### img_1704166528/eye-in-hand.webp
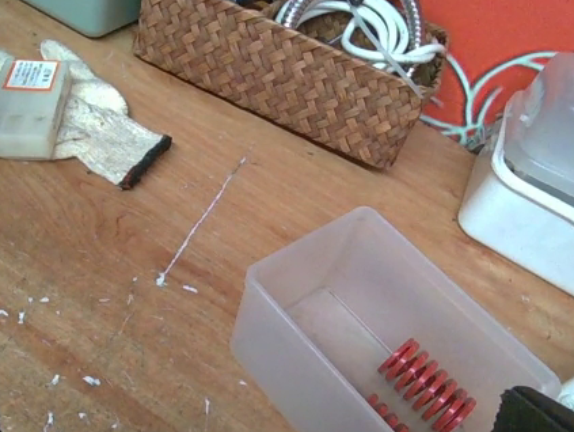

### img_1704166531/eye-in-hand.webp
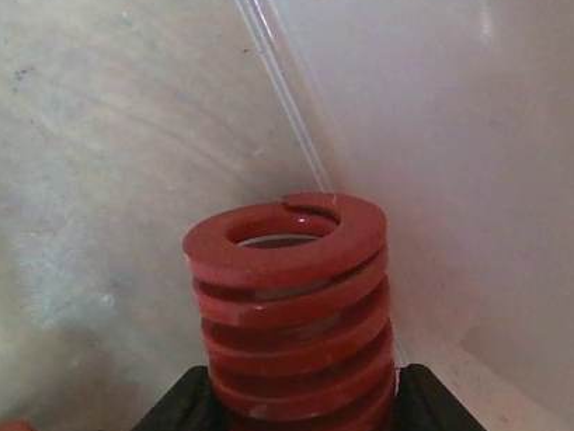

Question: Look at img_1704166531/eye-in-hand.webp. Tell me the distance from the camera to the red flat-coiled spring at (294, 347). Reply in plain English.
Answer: About 7.2 cm.

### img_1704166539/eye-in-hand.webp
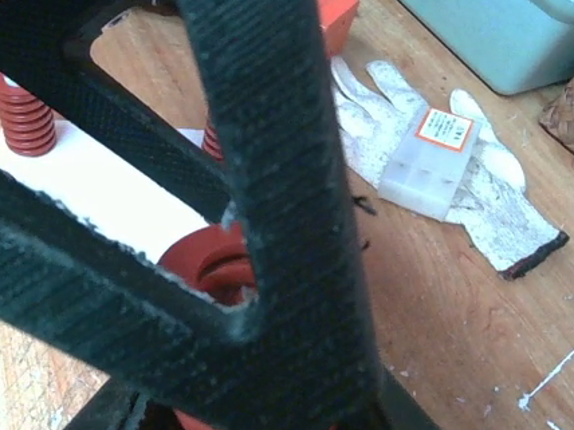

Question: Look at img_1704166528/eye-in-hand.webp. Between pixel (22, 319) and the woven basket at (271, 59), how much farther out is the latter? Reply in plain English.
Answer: The gap is 16.5 cm.

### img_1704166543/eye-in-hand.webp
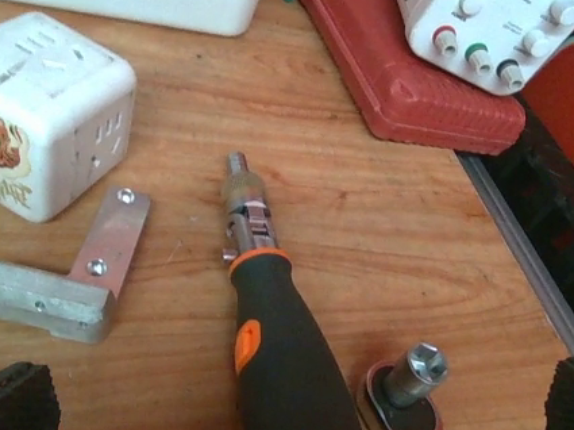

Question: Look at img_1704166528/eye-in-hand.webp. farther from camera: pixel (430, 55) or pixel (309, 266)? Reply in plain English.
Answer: The more distant is pixel (430, 55).

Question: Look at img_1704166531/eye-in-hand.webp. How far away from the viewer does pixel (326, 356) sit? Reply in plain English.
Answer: Depth: 7.3 cm.

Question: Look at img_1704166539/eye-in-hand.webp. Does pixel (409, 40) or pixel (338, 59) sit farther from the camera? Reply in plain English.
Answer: Pixel (409, 40) is further.

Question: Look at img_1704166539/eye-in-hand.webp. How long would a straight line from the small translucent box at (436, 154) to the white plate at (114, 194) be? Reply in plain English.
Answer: Somewhere around 22.0 cm.

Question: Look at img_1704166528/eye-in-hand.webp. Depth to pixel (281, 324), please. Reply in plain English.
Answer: Close to 25.1 cm.

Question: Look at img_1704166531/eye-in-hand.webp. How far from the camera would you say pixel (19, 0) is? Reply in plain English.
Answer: About 7.9 cm from the camera.

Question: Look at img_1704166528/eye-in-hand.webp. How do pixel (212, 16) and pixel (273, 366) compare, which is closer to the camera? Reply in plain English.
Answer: Pixel (273, 366) is nearer.

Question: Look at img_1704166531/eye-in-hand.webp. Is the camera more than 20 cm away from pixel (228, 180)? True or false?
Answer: False.

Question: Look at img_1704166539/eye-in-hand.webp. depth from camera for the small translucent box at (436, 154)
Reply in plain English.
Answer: It's about 37.1 cm away.

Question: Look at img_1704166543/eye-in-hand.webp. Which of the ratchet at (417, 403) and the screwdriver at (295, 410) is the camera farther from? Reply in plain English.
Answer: The farther one is the ratchet.

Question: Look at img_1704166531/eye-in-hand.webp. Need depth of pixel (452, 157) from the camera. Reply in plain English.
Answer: I'd say 10.1 cm.

